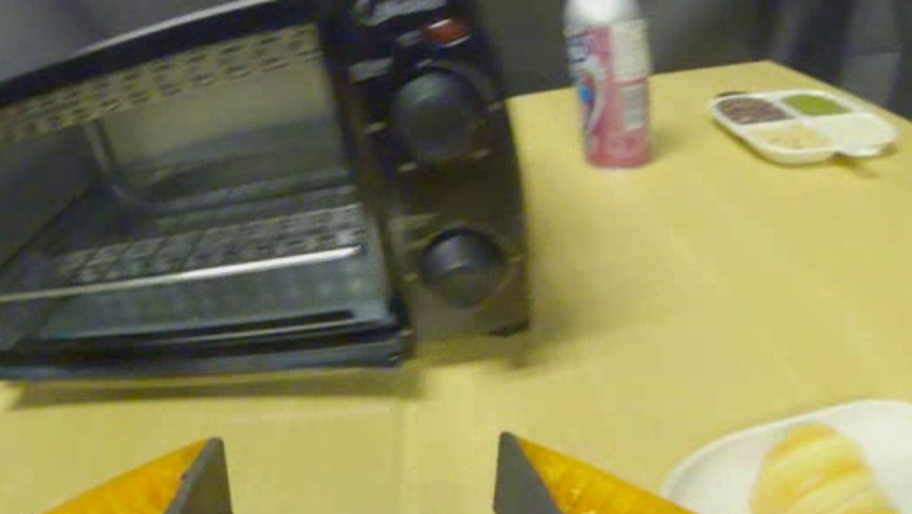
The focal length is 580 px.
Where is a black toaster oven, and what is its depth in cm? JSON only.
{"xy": [207, 192], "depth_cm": 44.7}
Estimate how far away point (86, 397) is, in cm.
30.3
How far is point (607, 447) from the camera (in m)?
0.208
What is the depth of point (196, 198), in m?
0.444
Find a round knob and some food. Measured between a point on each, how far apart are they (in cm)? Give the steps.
Round knob: pixel (436, 104), depth ≈ 19.7 cm
Food: pixel (815, 486), depth ≈ 14.2 cm
Offset in the image plane ≈ 20.7 cm
Depth offset = 19.7 - 14.2 = 5.5 cm
Distance = √(offset in the image plane² + depth offset²) = √(20.7² + 5.5²) = 21.4 cm
